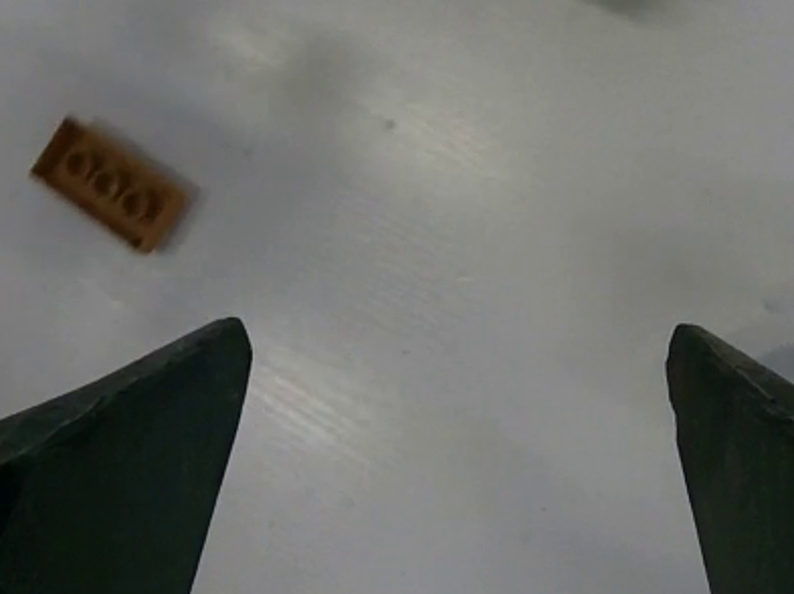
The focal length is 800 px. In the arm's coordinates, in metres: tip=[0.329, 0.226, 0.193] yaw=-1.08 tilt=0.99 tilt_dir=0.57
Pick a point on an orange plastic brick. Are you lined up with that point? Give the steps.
Orange plastic brick: at (91, 172)
Spot straight below the gripper: (530, 334)
Gap right in the picture ≈ -0.185 m
Gap up in the picture ≈ 0.068 m
Picture right, in the arm's axes = (cos(yaw), sin(yaw)) = (cos(-1.08), sin(-1.08)) = (0.471, -0.882)
Picture up, in the arm's axes = (-sin(yaw), cos(yaw)) = (0.882, 0.471)
Move = gap right × picture right + gap up × picture up = -0.185 × (0.471, -0.882) + 0.068 × (0.882, 0.471) = (-0.027, 0.195) m
Target = tip + move = (0.329, 0.226) + (-0.027, 0.195) = (0.302, 0.421) m
Length of the move = √((-0.027)² + 0.195²) = 0.197 m
Lined up (within 0.02 m)? 0.197 ≥ 0.02, so no
